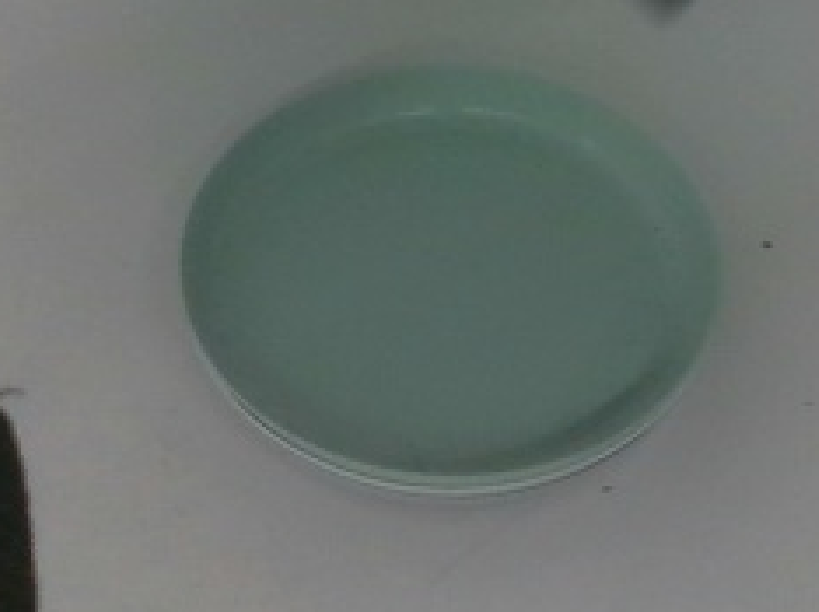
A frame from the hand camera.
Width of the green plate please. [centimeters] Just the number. 18.5
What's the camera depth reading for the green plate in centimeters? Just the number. 56.7
